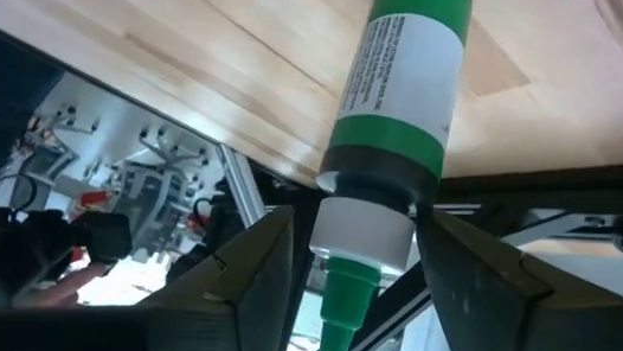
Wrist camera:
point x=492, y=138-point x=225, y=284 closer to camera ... point x=225, y=284
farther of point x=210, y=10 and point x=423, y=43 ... point x=210, y=10
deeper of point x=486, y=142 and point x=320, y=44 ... point x=486, y=142
